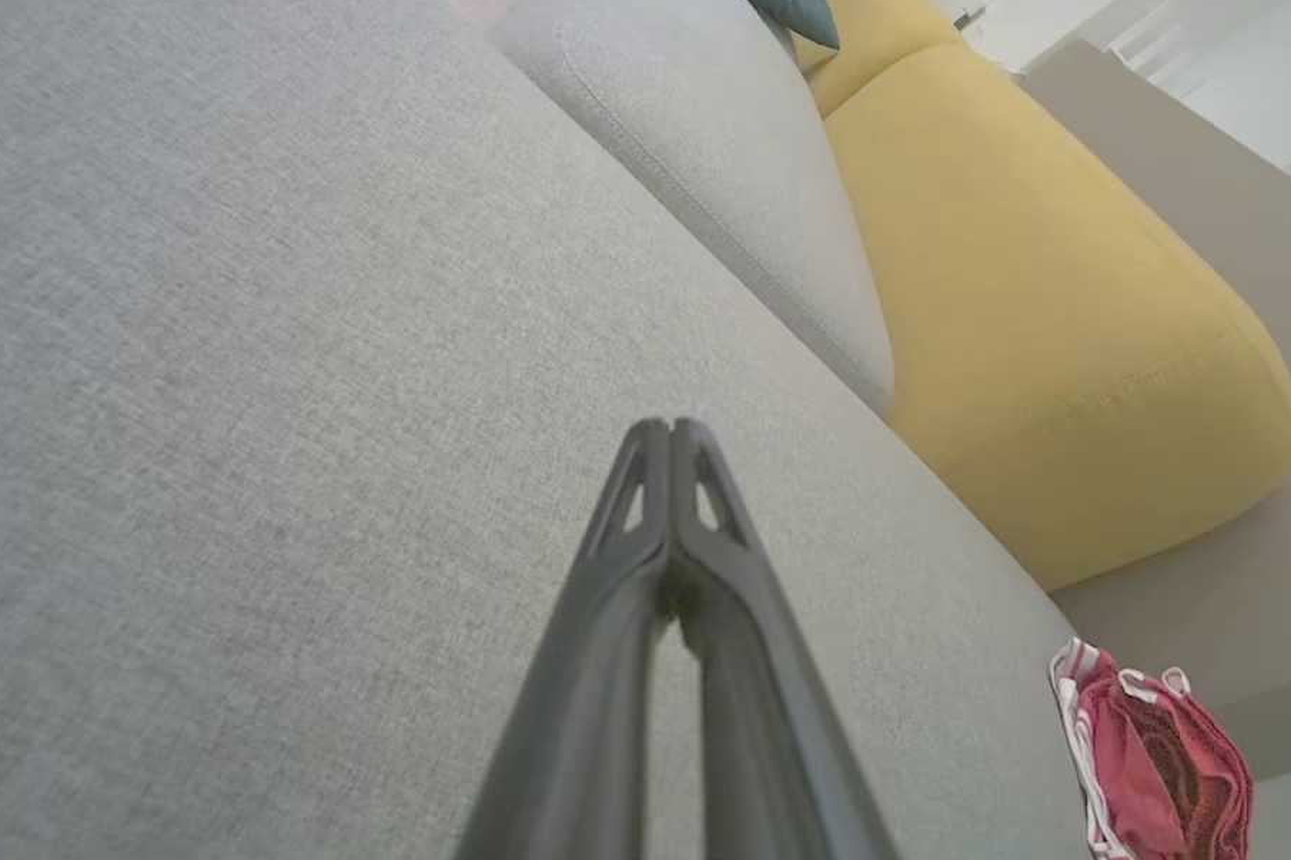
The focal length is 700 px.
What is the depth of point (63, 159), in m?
0.17
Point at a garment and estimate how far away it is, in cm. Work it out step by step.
Location: (1159, 763)
Opposite edges: (1077, 770), (1226, 735)
Span in the image = √((1226 - 1077)² + (770 - 735)²) = 153 px
Actual span ≈ 9.2 cm
Distance = focal length · actual span / span in the image = 700 · 9.2 / 153 = 42.1 cm
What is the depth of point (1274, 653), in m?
0.70
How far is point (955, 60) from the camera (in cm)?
138.9
